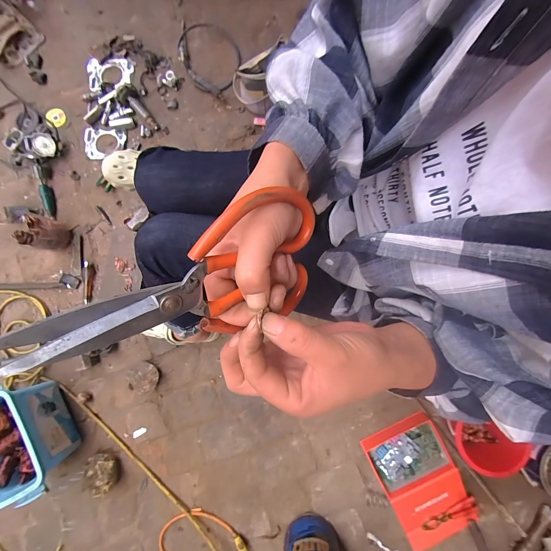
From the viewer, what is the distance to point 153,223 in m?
0.384

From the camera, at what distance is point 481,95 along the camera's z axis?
0.170 m

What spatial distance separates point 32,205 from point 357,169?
3.206ft

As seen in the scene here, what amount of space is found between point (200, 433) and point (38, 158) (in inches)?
36.20

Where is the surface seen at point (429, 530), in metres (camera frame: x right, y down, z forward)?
(0.445, 0.735, 0.762)

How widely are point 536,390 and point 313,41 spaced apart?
1.238 feet

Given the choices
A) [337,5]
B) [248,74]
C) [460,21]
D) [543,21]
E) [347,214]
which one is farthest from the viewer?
[248,74]

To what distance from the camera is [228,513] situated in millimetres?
762

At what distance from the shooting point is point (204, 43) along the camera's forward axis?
801mm

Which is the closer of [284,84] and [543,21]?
[543,21]

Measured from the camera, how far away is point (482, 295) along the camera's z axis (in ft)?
0.639

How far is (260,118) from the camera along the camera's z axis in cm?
80.5

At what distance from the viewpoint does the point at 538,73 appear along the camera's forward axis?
157 millimetres

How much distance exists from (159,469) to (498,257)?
0.957m

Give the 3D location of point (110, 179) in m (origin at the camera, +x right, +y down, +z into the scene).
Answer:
(-0.434, -0.251, 0.692)

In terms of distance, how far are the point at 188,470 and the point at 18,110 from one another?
1.158 meters

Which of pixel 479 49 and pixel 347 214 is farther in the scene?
pixel 347 214

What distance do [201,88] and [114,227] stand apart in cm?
49.6

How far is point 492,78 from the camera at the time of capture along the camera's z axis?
0.160m

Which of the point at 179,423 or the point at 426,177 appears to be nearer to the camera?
the point at 426,177

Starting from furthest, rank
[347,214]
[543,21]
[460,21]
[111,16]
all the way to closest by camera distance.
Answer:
[111,16] → [347,214] → [460,21] → [543,21]

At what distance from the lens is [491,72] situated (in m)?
0.158

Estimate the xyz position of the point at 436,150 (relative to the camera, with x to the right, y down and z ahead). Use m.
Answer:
(0.129, -0.101, 0.212)
